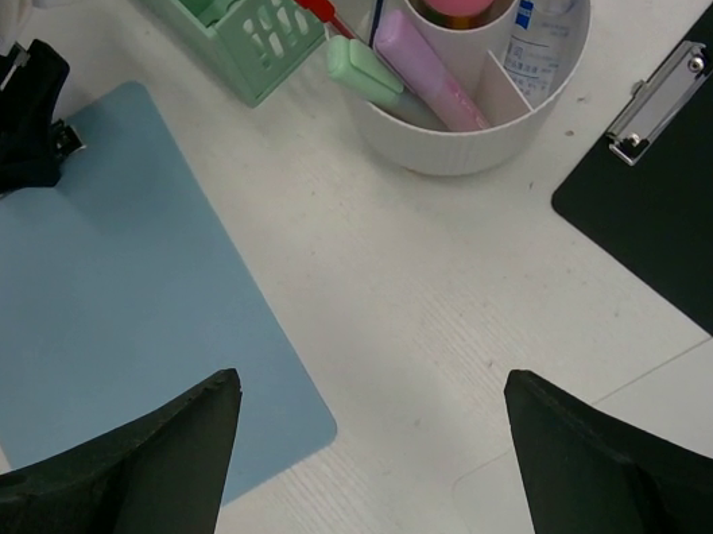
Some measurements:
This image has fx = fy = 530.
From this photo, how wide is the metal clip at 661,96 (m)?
0.033 m
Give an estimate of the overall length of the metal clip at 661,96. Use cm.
10.1 cm
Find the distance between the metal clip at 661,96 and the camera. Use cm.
37.0 cm
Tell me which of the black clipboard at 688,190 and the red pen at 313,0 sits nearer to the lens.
the red pen
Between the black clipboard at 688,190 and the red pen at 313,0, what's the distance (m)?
0.278 m
